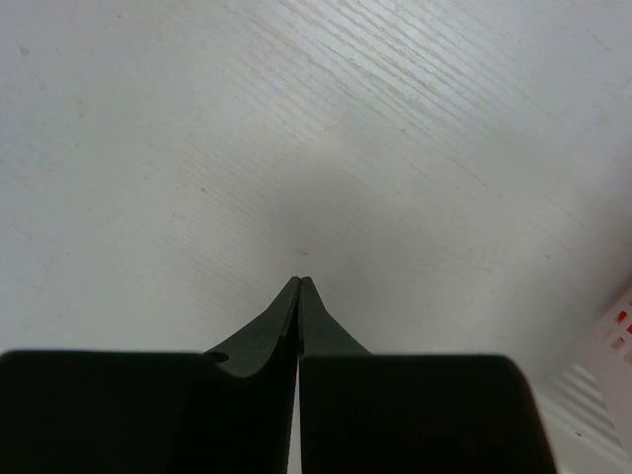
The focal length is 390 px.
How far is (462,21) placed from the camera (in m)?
0.18

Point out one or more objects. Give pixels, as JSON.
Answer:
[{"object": "white mesh basket", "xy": [607, 390]}]

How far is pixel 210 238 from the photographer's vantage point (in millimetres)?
221

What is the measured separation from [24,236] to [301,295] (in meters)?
0.20

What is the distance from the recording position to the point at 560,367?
0.736 feet

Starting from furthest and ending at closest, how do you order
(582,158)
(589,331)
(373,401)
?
(589,331) → (582,158) → (373,401)

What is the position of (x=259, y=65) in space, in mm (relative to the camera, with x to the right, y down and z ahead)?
(-29, -89, 192)

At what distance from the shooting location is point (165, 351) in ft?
0.80

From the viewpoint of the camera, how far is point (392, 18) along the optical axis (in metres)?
0.18

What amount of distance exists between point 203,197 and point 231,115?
0.05 m

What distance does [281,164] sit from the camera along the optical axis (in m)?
0.20

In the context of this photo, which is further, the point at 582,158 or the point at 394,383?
the point at 582,158

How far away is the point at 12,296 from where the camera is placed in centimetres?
24.4

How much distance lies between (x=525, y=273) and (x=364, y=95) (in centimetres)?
12.9

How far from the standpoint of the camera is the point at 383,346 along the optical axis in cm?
23.0

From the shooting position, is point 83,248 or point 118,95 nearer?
point 118,95

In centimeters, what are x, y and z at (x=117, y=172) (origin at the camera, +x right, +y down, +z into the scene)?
(-11.1, -3.9, 21.4)

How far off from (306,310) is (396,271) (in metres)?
0.12
